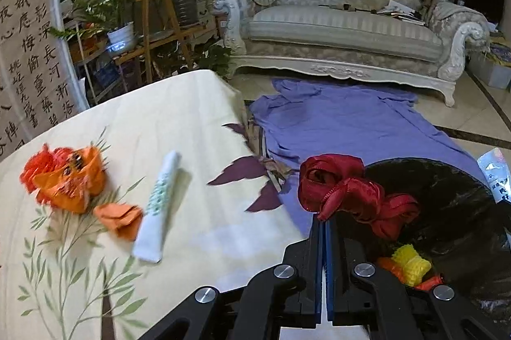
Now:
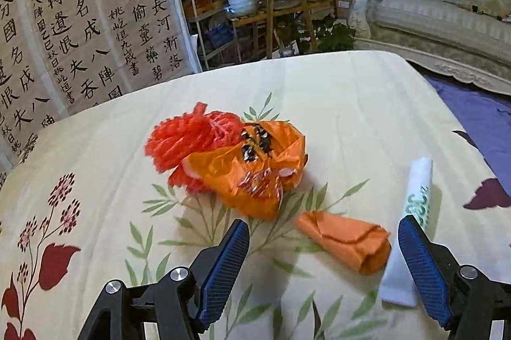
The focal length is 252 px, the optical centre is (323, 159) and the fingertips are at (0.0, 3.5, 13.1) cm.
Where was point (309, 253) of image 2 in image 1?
[104, 232]
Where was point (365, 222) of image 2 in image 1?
[129, 205]
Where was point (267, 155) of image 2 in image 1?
[78, 170]
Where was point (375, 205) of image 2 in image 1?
[145, 194]
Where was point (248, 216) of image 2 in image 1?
[78, 216]
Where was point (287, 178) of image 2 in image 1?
[87, 183]
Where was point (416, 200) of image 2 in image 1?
[158, 184]
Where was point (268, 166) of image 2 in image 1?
[75, 177]
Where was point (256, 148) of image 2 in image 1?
[72, 166]
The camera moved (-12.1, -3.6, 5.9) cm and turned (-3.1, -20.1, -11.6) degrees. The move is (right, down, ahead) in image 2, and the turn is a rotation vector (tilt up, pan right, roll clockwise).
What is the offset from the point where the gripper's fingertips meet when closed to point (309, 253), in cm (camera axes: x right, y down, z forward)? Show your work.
Same point in image 1: (104, 232)
Lens distortion: too large to triangulate
Estimated depth ~ 14.0 cm
Right of the camera ~ -0.8 cm
Down from the camera ~ 5.5 cm
Offset = (right, down, depth) - fingertips = (-0.8, 5.5, 14.0) - (0.0, 3.5, 13.1) = (-0.8, 2.0, 0.9) cm
Between the fingers? no
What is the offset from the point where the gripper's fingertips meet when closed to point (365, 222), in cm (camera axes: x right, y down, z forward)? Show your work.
Same point in image 1: (129, 205)
Lens distortion: too large to triangulate
Estimated depth ~ 14.2 cm
Right of the camera ~ 2.4 cm
Down from the camera ~ 3.7 cm
Offset = (right, down, depth) - fingertips = (2.4, 3.7, 14.2) - (0.0, 3.5, 13.1) = (2.4, 0.2, 1.1) cm
Between the fingers? maybe
